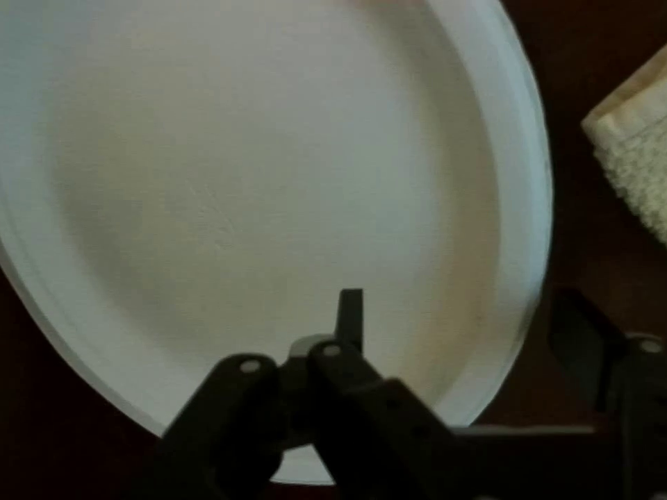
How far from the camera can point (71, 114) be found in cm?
23.1

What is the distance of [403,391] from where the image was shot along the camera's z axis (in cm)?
9.7

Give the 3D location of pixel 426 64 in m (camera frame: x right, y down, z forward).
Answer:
(0.029, -0.059, 0.159)

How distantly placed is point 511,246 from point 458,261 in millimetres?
25

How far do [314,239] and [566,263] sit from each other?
0.094 m

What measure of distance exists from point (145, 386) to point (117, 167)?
0.351 feet

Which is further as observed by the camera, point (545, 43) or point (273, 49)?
point (273, 49)

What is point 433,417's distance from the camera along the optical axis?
0.090 metres

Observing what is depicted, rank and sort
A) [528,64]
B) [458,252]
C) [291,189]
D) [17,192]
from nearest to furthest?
[528,64]
[458,252]
[291,189]
[17,192]

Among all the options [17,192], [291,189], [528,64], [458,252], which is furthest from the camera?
[17,192]

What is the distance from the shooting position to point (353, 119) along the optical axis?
179 millimetres

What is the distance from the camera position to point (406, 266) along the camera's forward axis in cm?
19.1

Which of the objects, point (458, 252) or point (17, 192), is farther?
point (17, 192)

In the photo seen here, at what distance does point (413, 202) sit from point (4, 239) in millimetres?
199

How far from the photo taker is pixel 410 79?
6.48 inches

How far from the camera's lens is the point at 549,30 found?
15.1 cm

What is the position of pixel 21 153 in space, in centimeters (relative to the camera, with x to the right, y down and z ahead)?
(-14.2, -4.4, 24.4)

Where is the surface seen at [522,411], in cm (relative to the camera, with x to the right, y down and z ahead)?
(7.7, 6.6, 20.3)

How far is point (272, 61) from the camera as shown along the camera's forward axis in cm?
18.3

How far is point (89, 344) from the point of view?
10.34 inches

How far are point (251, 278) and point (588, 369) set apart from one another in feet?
0.456

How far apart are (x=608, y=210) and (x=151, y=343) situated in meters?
0.214

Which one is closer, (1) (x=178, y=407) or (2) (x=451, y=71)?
(2) (x=451, y=71)
